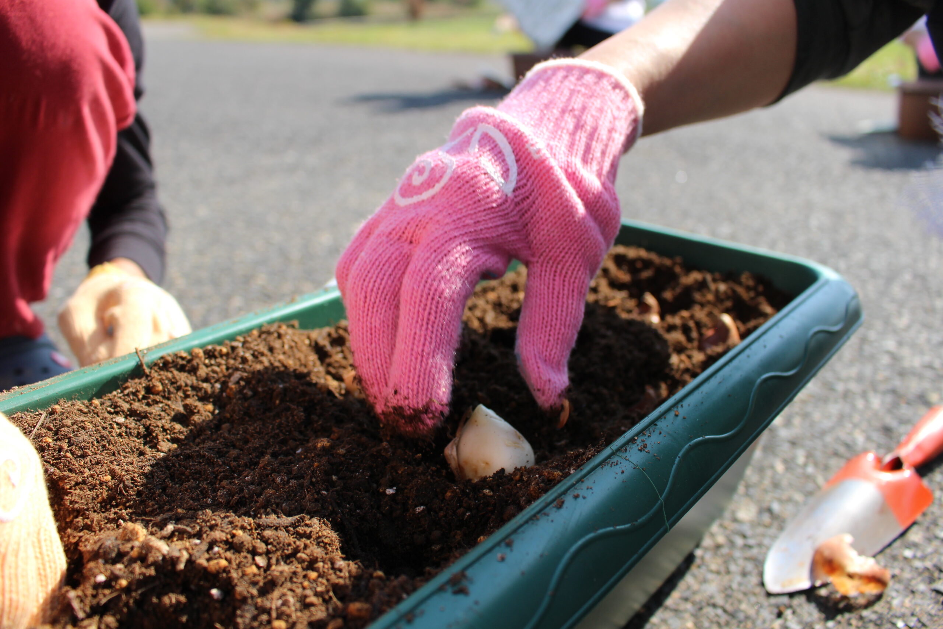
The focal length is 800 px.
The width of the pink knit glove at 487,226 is 115 mm.
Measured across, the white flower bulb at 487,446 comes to 34 mm.
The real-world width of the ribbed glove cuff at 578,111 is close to 70 mm.
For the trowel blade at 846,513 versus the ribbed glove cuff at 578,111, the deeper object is the trowel blade.
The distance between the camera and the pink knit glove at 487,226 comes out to 407 mm.
